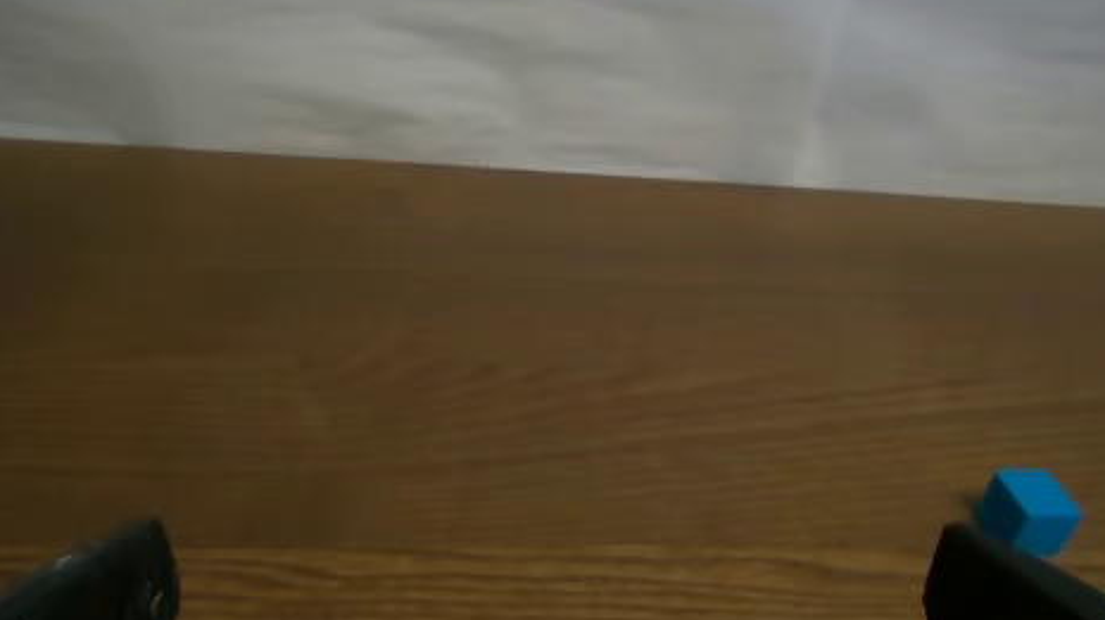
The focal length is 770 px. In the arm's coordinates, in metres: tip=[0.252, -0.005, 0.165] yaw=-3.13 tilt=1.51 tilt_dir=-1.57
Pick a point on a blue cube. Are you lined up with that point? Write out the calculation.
Blue cube: at (1030, 509)
Going straight down, the gripper lands: below the image
Gap right in the image ≈ 0.207 m
Gap up in the image ≈ 0.177 m
Image right, in the arm's axes = (cos(yaw), sin(yaw)) = (cos(-3.13), sin(-3.13)) = (-1.000, -0.012)
Image up, in the arm's axes = (-sin(yaw), cos(yaw)) = (0.012, -1.000)
Move = gap right × image right + gap up × image up = 0.207 × (-1.000, -0.012) + 0.177 × (0.012, -1.000) = (-0.205, -0.179) m
Goal = tip + move = (0.252, -0.005) + (-0.205, -0.179) = (0.047, -0.184) m
Distance to move = √((-0.205)² + (-0.179)²) = 0.272 m
Lined up (within 0.02 m)? 0.272 ≥ 0.02, so no
